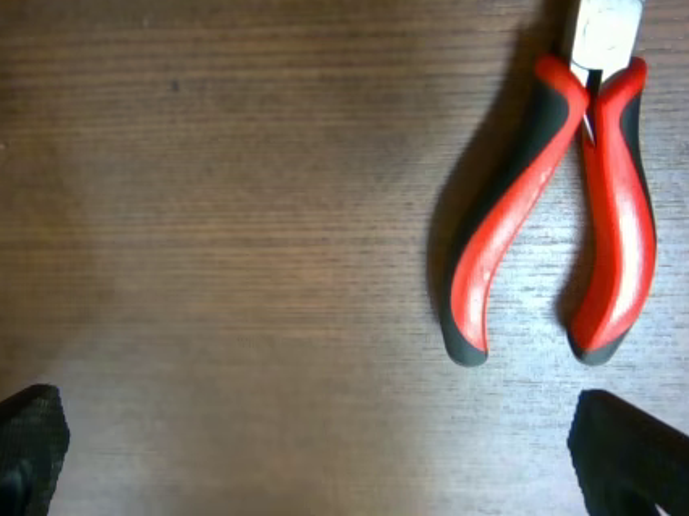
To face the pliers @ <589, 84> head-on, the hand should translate 0.057 m right and 0.052 m up.
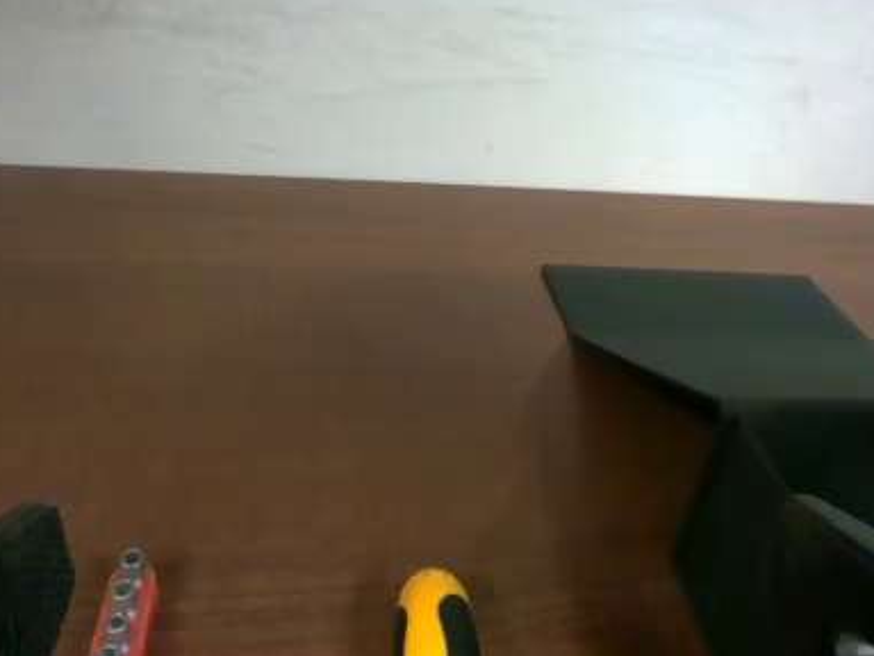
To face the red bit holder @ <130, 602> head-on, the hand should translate 0.101 m left and 0.140 m down.
